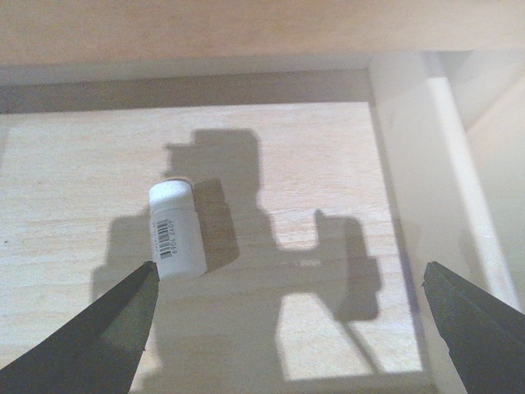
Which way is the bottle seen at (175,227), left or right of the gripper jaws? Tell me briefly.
Hmm, left.

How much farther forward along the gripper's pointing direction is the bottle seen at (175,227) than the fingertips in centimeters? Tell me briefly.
Roughly 8.0cm.

